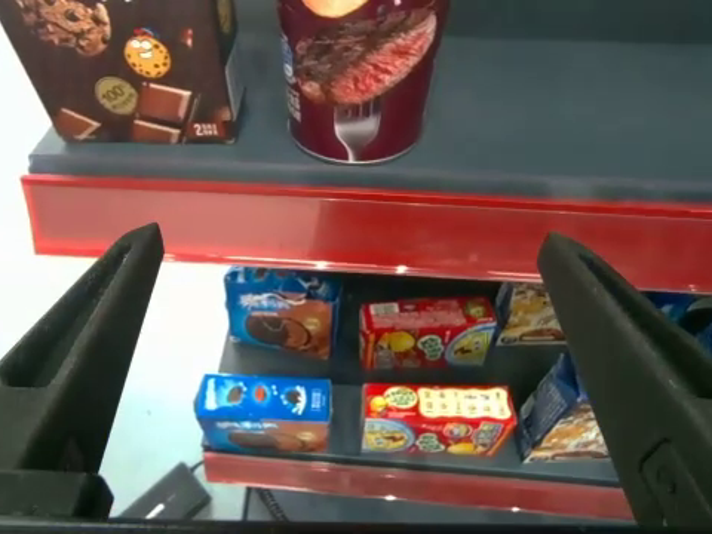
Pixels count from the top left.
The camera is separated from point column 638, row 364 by 3.6 inches.
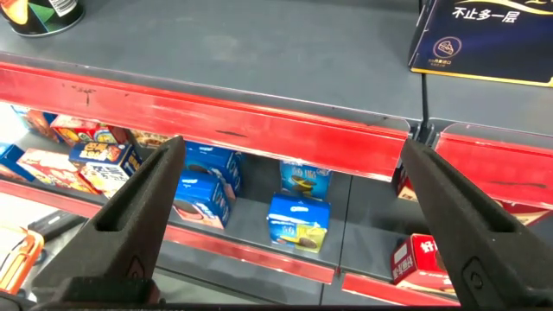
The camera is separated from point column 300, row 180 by 23.0 inches.
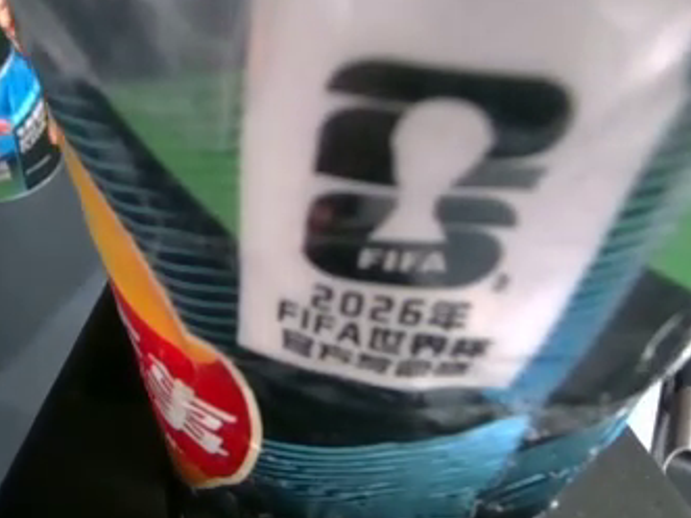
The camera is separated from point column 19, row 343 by 10.3 inches.
